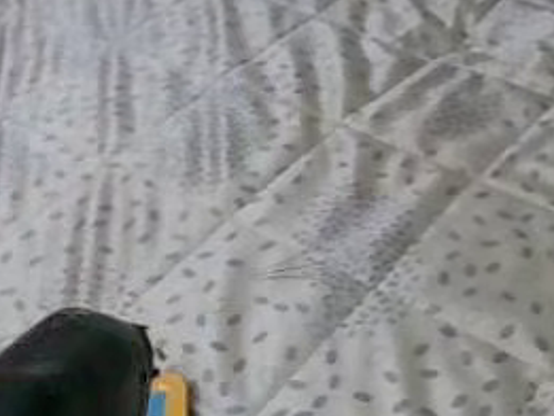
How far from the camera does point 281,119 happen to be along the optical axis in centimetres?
54.1

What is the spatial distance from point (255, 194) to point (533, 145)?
164 millimetres

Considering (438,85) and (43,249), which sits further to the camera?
(438,85)

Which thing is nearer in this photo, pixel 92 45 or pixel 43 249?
pixel 43 249

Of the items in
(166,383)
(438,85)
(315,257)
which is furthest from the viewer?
(438,85)

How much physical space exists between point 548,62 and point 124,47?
286mm

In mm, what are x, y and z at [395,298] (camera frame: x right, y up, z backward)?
(59, -45, -427)

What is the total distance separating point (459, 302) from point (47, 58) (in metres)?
0.346

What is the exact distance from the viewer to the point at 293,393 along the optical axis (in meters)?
0.392

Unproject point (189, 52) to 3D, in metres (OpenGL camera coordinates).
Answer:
(-0.057, 0.104, -0.607)

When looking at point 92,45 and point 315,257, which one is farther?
point 92,45

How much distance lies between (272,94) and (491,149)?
145mm

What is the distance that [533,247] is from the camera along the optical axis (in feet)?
1.448

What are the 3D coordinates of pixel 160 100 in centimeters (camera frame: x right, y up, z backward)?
(-7.3, 6.7, -56.9)

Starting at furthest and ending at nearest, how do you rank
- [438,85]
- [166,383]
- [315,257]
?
[438,85] > [315,257] > [166,383]

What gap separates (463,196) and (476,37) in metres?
0.162

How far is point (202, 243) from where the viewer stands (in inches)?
18.48

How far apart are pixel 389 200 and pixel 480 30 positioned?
0.593 feet

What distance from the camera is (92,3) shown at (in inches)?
26.24

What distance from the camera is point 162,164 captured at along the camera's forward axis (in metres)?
0.522

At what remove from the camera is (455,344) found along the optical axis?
40.1 centimetres

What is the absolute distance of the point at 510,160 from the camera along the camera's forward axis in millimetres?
493

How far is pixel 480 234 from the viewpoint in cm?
45.2
